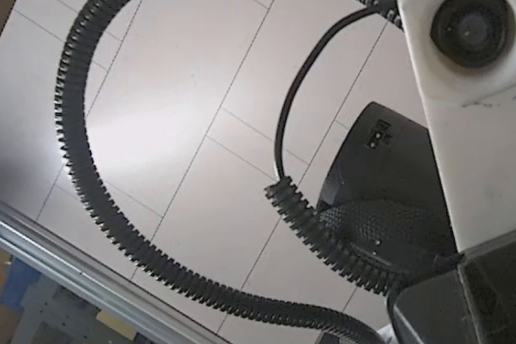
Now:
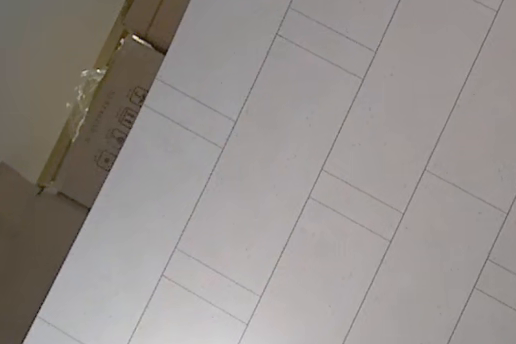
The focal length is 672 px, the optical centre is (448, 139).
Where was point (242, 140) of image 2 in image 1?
out of view
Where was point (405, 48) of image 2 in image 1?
out of view
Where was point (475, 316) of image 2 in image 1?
out of view
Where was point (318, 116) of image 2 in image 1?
out of view
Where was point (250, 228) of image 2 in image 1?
out of view
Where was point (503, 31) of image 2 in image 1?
out of view
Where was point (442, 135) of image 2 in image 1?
out of view
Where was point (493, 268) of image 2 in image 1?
out of view
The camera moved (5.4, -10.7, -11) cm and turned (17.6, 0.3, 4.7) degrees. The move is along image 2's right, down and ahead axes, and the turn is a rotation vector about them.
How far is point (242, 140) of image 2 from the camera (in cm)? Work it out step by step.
Same point in image 1: out of view, so can't triangulate
Depth by eye ≈ 87.5 cm
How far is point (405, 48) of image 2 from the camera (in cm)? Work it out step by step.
Same point in image 1: out of view, so can't triangulate
Depth by eye ≈ 86.5 cm
